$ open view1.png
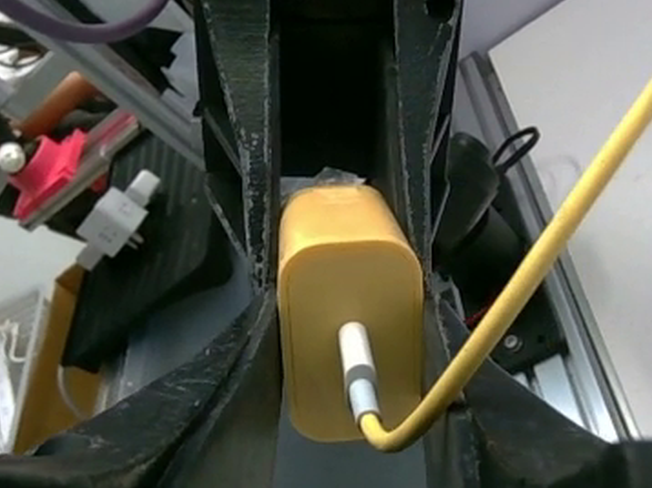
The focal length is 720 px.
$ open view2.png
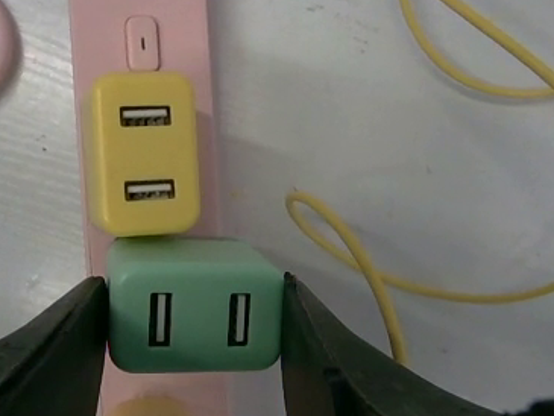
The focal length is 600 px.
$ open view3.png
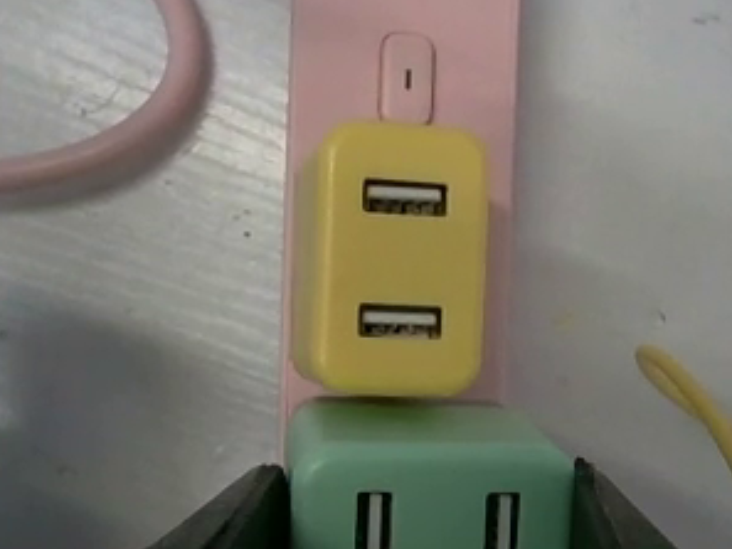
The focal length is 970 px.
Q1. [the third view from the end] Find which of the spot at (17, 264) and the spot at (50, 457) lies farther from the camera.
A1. The spot at (17, 264)

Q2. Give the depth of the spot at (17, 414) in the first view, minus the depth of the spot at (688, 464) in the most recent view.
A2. 0.967 meters

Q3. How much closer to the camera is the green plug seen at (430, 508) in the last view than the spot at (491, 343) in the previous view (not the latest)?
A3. 0.099 meters

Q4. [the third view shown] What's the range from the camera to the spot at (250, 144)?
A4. Approximately 0.221 meters

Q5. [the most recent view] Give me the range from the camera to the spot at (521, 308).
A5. Approximately 0.213 meters

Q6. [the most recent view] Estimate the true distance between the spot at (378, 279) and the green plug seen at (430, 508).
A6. Approximately 0.036 meters

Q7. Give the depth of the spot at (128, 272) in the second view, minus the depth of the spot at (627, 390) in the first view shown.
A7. -0.333 meters

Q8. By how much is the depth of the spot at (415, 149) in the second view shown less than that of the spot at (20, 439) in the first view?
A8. 0.928 meters

